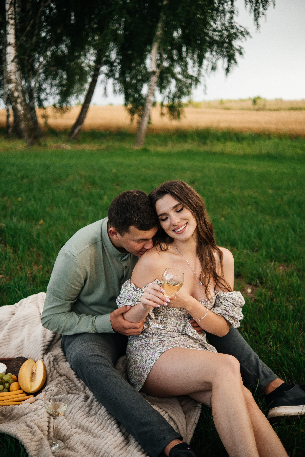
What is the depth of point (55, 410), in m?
1.361
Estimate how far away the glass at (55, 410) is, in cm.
139.9
